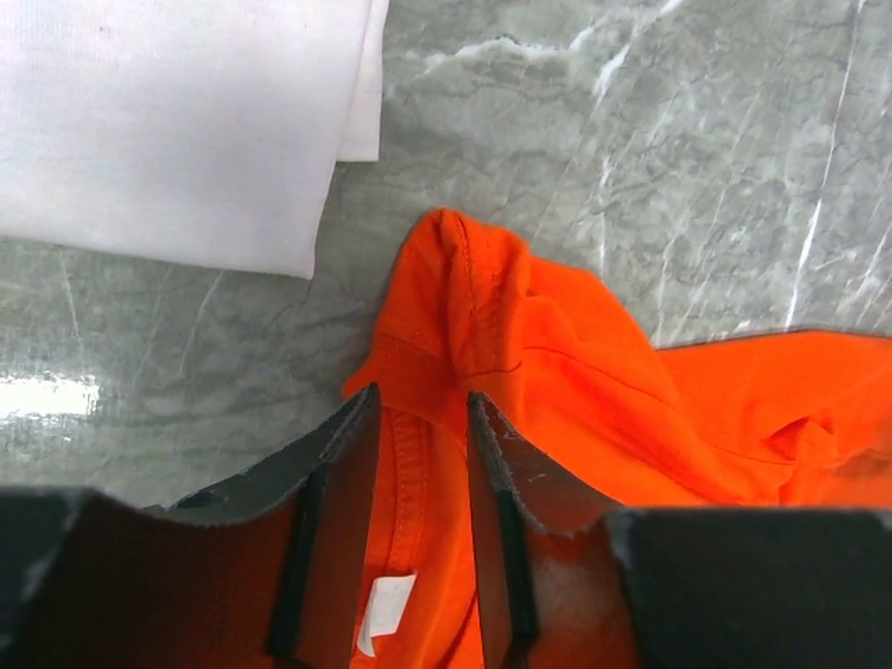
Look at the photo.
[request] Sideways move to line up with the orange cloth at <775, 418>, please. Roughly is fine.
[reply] right: 6 inches
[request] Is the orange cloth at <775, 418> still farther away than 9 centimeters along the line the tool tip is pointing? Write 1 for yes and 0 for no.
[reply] 0
